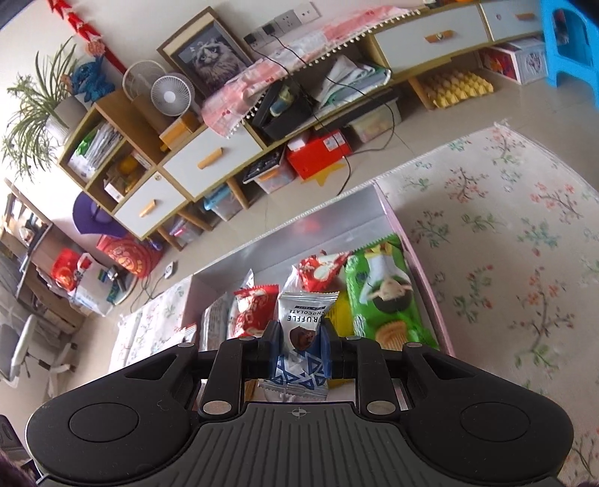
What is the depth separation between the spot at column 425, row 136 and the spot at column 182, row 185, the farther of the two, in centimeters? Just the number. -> 20.6
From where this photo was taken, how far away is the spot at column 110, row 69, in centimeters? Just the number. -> 81.3
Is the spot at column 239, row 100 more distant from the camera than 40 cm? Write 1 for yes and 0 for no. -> 1
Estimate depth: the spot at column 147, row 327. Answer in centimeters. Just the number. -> 42.8
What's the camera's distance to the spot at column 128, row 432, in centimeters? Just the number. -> 4.2
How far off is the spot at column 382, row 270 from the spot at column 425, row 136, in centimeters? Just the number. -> 84.6
